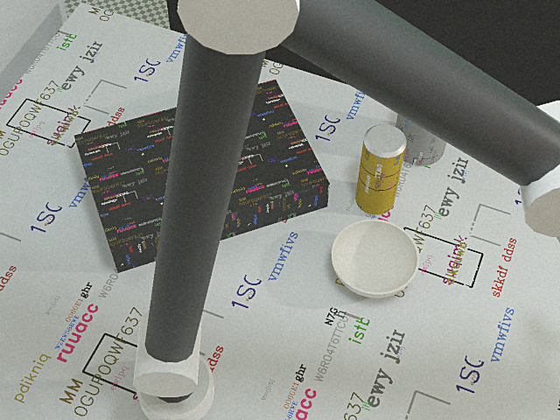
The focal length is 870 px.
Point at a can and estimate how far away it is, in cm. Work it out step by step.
Position in the image: (380, 169)
Edge pixels: (359, 166), (400, 173)
Size in the image = sqrt((400 - 359)^2 + (173 - 166)^2) = 42 px
Actual size: about 5.2 cm
Distance from the camera = focal length * actual size / size in the image = 870 * 5.2 / 42 = 107.7 cm
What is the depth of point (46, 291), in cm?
109.8
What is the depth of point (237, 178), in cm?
113.2
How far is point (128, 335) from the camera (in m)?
1.065
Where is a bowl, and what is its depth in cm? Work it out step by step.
Position in the image: (374, 258)
Edge pixels: (332, 258), (419, 258)
Size in the image = 419 - 332 = 87 px
Actual size: about 11.0 cm
Distance from the camera = focal length * actual size / size in the image = 870 * 11.0 / 87 = 110.0 cm
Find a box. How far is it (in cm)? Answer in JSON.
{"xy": [142, 164], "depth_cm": 114.4}
